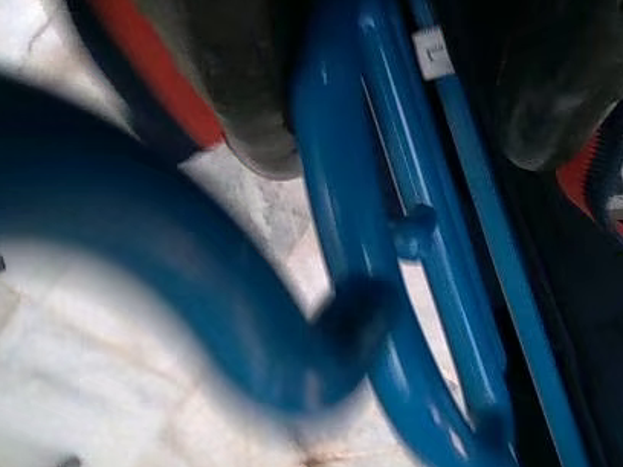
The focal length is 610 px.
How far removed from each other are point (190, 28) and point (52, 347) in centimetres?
100.0

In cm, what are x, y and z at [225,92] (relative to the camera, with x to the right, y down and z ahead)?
(-1.0, -1.7, 7.1)

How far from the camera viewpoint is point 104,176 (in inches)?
3.19

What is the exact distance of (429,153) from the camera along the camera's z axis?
4.03 inches

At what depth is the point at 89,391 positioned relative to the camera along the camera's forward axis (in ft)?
3.243

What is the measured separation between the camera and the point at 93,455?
1022 millimetres

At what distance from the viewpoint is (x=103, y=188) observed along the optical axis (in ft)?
0.266

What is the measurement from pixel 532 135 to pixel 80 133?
2.37 inches

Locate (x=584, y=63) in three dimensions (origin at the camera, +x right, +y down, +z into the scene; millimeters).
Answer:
(31, -19, 65)

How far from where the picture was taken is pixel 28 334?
0.976 meters

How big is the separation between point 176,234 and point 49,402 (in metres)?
1.029

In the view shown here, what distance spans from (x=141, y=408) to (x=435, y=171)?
96.5 centimetres

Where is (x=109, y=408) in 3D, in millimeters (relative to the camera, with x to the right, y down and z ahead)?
(-310, 268, 992)

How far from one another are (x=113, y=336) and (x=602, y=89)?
3.151 feet

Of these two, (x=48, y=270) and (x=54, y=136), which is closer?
(x=54, y=136)

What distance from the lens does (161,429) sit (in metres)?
0.989

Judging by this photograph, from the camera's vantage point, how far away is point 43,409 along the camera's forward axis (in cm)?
101.0

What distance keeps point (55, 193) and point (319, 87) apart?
0.118ft

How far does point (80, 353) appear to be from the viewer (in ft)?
3.189
